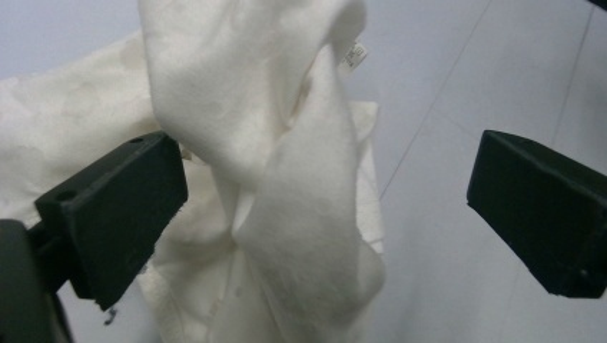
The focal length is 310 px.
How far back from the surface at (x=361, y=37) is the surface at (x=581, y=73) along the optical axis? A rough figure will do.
The surface at (x=581, y=73) sits 0.04 m further back.

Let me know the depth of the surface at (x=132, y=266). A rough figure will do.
Maybe 0.07 m.

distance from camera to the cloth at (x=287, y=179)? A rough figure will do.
The camera is 0.07 m from the cloth at (x=287, y=179).

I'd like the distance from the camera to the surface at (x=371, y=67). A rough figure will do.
Around 0.22 m.

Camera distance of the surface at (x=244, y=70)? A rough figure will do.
It's 0.08 m away.

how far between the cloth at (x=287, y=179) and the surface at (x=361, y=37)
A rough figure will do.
0.19 m

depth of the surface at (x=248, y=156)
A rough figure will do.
Maybe 0.07 m.

